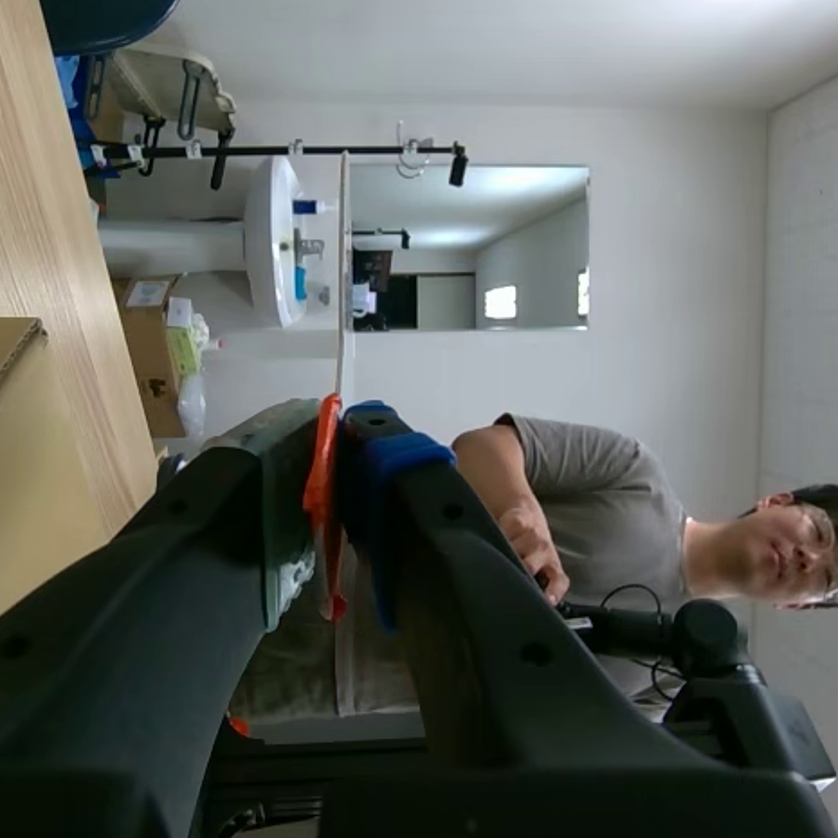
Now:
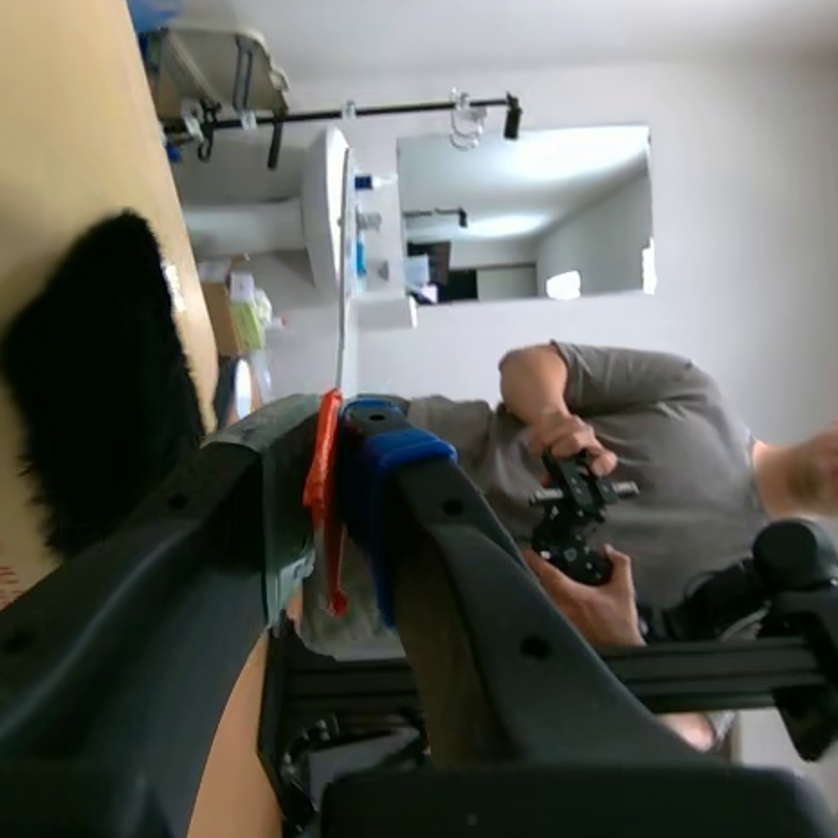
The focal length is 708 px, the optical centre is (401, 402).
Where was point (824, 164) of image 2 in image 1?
[750, 217]
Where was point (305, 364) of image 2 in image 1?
[243, 388]
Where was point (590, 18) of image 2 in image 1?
[538, 65]
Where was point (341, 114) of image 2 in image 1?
[288, 150]
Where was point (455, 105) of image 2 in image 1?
[402, 150]
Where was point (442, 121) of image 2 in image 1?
[389, 158]
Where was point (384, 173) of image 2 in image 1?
[329, 200]
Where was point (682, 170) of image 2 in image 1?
[619, 213]
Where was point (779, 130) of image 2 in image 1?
[711, 181]
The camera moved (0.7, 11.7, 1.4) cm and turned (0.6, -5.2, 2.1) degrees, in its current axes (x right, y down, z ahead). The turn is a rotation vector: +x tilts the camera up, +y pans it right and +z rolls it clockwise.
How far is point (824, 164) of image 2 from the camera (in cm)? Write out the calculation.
In image 1: (750, 217)
Lens distortion: small
Corrected for the turn = (750, 217) rotated by (-0.6, 5.2, -2.1) degrees = (825, 201)
Shift in y = 201 − 164 = 37 px
Pixels from centre = 201 − 402 = -201 px
Depth = (focal length × move down − pixels from centre × move ahead) ÷ shift = (708 × 11.7 − (-201) × 1.4) ÷ 37 = (8283.6 − (-281.4)) ÷ 37 = 8565 ÷ 37 = 231.5 cm
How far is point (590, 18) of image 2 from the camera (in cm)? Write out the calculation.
In image 1: (538, 65)
Lens distortion: small
Corrected for the turn = (538, 65) rotated by (-0.6, 5.2, -2.1) degrees = (593, 61)
Shift in y = 61 − 18 = 43 px
Pixels from centre = 61 − 402 = -341 px
Depth = (focal length × move down − pixels from centre × move ahead) ÷ shift = (708 × 11.7 − (-341) × 1.4) ÷ 43 = (8283.6 − (-477.4)) ÷ 43 = 8761 ÷ 43 = 203.7 cm
